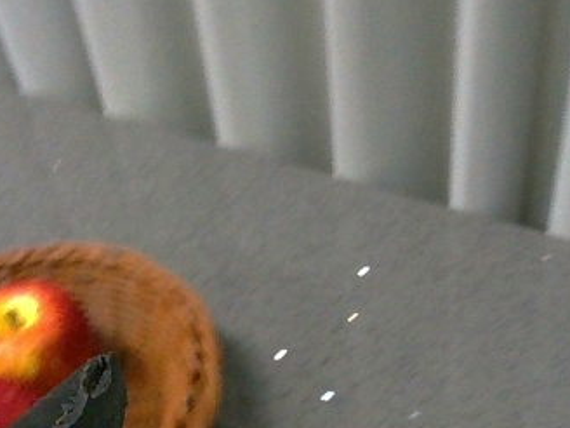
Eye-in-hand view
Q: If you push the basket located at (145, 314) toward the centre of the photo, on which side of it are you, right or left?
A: left
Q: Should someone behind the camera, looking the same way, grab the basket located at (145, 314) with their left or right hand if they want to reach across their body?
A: right
